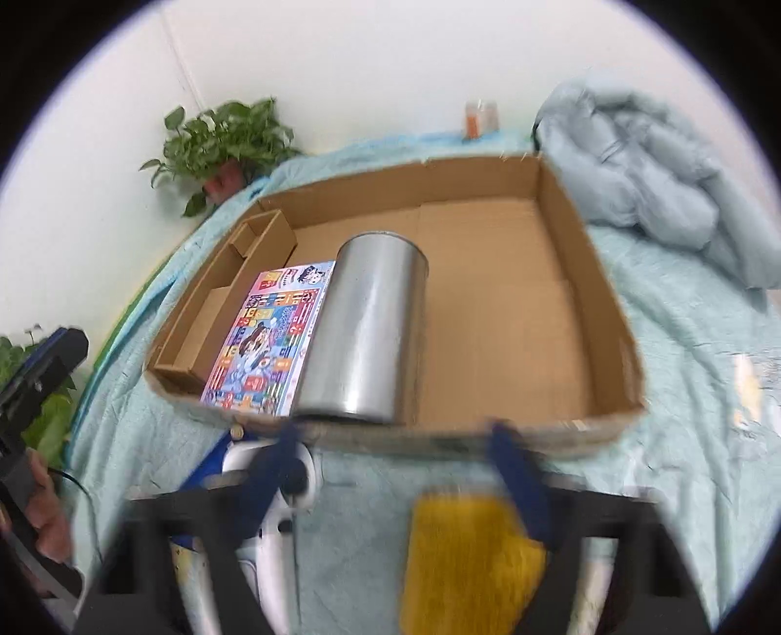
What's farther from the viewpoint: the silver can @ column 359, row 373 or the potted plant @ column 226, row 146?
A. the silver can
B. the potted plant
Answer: B
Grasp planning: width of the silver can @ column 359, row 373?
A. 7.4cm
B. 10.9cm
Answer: A
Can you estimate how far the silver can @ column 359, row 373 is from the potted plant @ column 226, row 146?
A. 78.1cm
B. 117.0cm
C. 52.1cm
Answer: A
